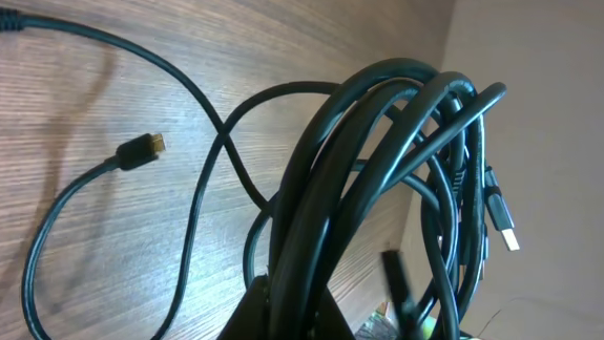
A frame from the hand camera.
Of the two, the surface at 520,198 and the gold-tipped plug @ 146,146, which is closest to the camera?
Answer: the gold-tipped plug @ 146,146
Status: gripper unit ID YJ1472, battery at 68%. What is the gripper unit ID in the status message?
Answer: The gripper unit ID is YJ1472.
Range to the surface at 63,213?
Answer: 0.192 m
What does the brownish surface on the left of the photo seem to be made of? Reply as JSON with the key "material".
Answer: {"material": "wood, or something with a wood-grain finish"}
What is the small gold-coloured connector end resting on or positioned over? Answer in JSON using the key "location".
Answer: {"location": "over the brownish, wood-grained surface"}
How far is the surface at 533,272 from where the picture was taken?
Answer: 0.728 m
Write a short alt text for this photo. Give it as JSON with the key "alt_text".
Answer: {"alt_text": "A bundle of dark cables seen close up, with loose cable ends and connectors around it"}
